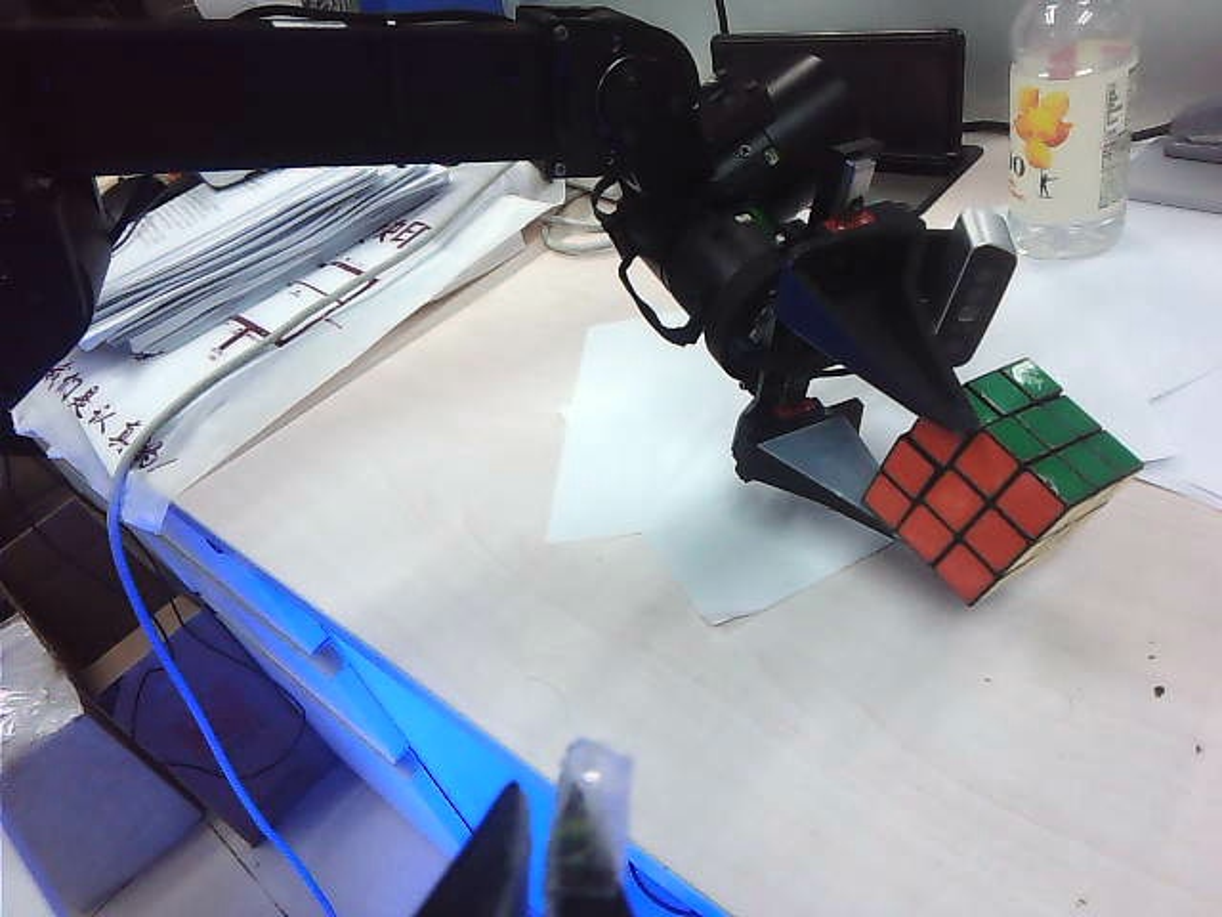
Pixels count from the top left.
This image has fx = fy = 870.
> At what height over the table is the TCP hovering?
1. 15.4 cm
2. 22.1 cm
2. 22.1 cm
